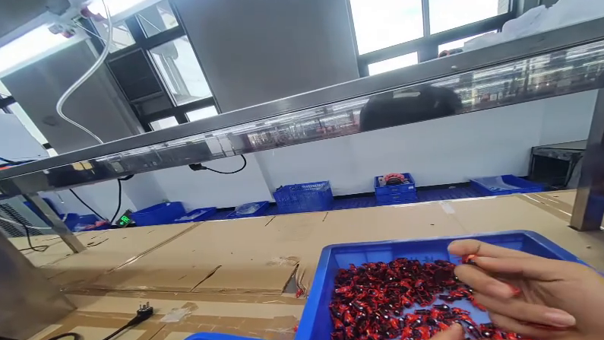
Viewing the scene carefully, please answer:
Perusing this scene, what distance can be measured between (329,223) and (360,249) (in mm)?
432

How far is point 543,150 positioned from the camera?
3133 millimetres

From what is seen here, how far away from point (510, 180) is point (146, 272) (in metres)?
4.394

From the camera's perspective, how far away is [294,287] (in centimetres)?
53.3

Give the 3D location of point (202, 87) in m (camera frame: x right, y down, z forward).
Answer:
(-1.343, -1.405, 3.621)

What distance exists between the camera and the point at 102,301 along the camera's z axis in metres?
0.665

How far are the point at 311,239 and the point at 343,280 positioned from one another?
0.358 m

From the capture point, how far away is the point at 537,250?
0.393 m

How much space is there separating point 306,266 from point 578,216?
2.466 ft

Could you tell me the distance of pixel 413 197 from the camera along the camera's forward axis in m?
2.618

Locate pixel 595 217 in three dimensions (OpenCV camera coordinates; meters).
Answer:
(0.753, 0.157, 0.552)

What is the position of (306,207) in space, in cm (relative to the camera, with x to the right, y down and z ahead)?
(5.8, 62.3, 283.8)

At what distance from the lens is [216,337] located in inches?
13.80

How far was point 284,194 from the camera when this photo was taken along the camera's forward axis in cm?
289.6

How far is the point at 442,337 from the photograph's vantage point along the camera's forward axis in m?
0.175

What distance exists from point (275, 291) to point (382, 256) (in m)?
0.294

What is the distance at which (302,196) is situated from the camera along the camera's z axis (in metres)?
2.883
